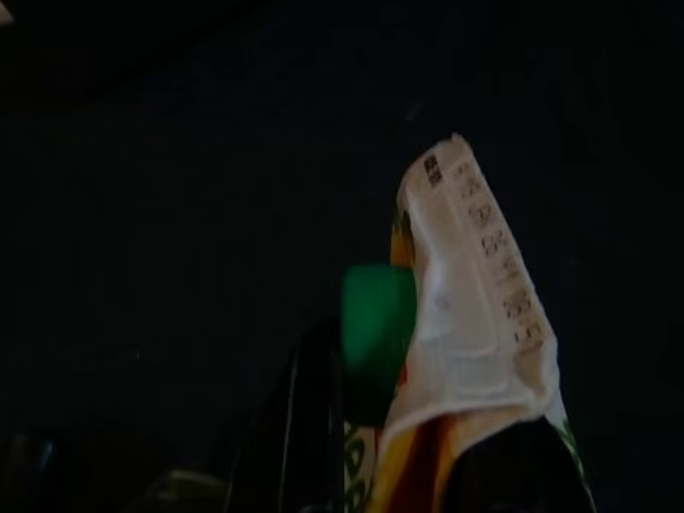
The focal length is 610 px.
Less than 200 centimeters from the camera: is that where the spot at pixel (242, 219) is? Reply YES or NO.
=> YES
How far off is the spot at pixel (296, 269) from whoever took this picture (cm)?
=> 67.1 centimeters
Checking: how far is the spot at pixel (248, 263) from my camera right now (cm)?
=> 66.9 centimeters
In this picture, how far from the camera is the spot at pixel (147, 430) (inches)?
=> 24.9 inches
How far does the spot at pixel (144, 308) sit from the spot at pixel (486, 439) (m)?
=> 0.627 meters
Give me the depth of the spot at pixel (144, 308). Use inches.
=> 25.7 inches
